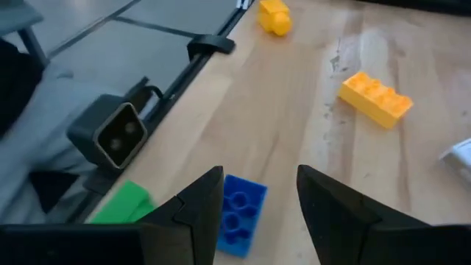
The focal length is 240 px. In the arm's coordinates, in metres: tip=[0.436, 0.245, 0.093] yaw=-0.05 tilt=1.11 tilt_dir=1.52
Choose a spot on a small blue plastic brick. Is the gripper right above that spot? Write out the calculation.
Small blue plastic brick: pixel (244, 192)
Going straight down, the gripper lands at: (254, 226)
Gap right in the image ~ -0.006 m
Gap up in the image ~ 0.024 m
Image right, in the arm's axes = (cos(yaw), sin(yaw)) = (cos(-0.05), sin(-0.05)) = (0.999, -0.050)
Image up, in the arm's axes = (-sin(yaw), cos(yaw)) = (0.050, 0.999)
Move = gap right * image right + gap up * image up = -0.006 * (0.999, -0.050) + 0.024 * (0.050, 0.999) = (-0.005, 0.024) m
Target = tip + move = (0.436, 0.245) + (-0.005, 0.024) = (0.431, 0.269) m
Length of the move = sqrt((-0.005)**2 + 0.024**2) = 0.025 m
Lined up (within 0.02 m)? 0.025 >= 0.02, so no
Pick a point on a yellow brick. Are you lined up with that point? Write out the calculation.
Yellow brick: pixel (375, 99)
Going straight down, the gripper lands at: (254, 226)
Gap right in the image ~ 0.124 m
Gap up in the image ~ 0.122 m
Image right, in the arm's axes = (cos(yaw), sin(yaw)) = (cos(-0.05), sin(-0.05)) = (0.999, -0.050)
Image up, in the arm's axes = (-sin(yaw), cos(yaw)) = (0.050, 0.999)
Move = gap right * image right + gap up * image up = 0.124 * (0.999, -0.050) + 0.122 * (0.050, 0.999) = (0.130, 0.116) m
Target = tip + move = (0.436, 0.245) + (0.130, 0.116) = (0.566, 0.361) m
Length of the move = sqrt(0.130**2 + 0.116**2) = 0.174 m
Lined up (within 0.02 m)? 0.174 >= 0.02, so no
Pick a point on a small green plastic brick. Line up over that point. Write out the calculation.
Small green plastic brick: pixel (129, 205)
Going straight down, the gripper lands at: (254, 226)
Gap right in the image ~ -0.079 m
Gap up in the image ~ 0.007 m
Image right, in the arm's axes = (cos(yaw), sin(yaw)) = (cos(-0.05), sin(-0.05)) = (0.999, -0.050)
Image up, in the arm's axes = (-sin(yaw), cos(yaw)) = (0.050, 0.999)
Move = gap right * image right + gap up * image up = -0.079 * (0.999, -0.050) + 0.007 * (0.050, 0.999) = (-0.079, 0.011) m
Target = tip + move = (0.436, 0.245) + (-0.079, 0.011) = (0.357, 0.256) m
Length of the move = sqrt((-0.079)**2 + 0.011**2) = 0.080 m
Already lined up (within 0.02 m)? 0.080 >= 0.02, so no
